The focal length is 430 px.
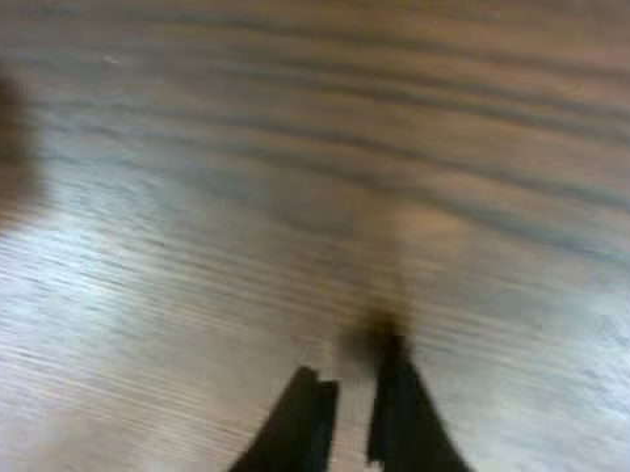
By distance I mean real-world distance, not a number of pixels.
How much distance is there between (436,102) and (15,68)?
0.08 meters

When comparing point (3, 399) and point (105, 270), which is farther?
point (3, 399)

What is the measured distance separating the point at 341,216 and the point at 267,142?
0.067 ft

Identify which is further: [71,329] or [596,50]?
[71,329]

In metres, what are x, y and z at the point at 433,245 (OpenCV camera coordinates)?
(0.023, 0.002, 0.083)

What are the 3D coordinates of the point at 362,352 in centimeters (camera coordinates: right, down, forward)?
(1.1, 2.7, 9.7)

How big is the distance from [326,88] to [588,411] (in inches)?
3.47

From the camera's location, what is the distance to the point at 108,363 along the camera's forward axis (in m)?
0.12

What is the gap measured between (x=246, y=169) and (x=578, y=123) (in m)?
0.06

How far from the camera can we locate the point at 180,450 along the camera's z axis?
0.412 feet

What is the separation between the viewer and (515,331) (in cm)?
8.7

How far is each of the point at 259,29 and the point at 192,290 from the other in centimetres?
5.9

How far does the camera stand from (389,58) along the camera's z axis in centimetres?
7.1

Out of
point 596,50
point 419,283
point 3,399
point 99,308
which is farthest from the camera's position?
point 3,399

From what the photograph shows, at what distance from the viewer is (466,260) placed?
0.272 ft

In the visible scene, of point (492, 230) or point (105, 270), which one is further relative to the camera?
point (105, 270)

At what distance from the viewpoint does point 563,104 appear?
68 millimetres

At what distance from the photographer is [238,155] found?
84 mm

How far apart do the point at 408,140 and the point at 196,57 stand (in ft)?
0.14

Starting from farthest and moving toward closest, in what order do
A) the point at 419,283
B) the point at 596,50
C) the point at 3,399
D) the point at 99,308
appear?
the point at 3,399
the point at 99,308
the point at 419,283
the point at 596,50

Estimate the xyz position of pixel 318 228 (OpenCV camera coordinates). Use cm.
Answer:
(0.1, -0.1, 8.7)

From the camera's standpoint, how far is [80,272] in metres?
0.11

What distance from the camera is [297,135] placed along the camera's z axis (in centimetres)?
8.0
